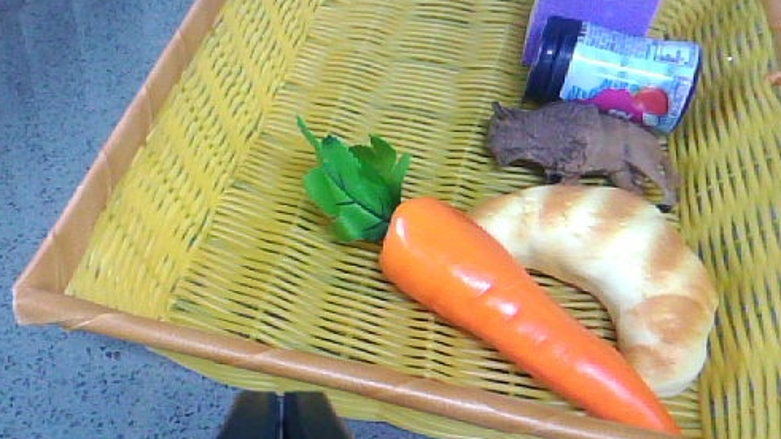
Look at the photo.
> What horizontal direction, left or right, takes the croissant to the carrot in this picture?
Left
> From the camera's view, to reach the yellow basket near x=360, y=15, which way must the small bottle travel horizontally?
Left
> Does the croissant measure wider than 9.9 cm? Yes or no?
No
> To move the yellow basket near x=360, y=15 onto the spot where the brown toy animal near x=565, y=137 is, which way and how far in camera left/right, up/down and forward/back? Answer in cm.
8.9 cm to the right, 8.9 cm down and 9.5 cm back
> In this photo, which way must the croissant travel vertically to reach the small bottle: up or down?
Up
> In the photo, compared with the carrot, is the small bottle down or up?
Up
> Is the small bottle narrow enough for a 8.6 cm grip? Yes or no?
Yes
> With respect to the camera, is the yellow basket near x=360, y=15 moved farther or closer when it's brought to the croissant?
Closer
